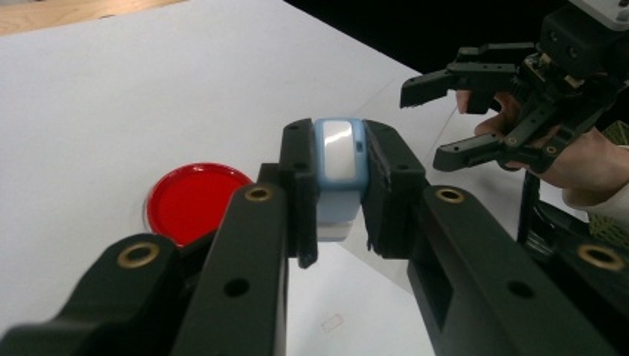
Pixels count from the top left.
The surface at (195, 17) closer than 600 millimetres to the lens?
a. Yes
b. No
a
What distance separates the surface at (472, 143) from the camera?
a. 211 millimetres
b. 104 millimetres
a
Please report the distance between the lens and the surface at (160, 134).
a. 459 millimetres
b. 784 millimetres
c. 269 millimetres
c
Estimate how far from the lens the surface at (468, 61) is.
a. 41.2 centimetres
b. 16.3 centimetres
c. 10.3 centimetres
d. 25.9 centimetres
d
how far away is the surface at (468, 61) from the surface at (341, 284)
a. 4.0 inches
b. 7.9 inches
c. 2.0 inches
b
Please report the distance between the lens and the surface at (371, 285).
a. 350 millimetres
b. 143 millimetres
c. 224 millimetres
c
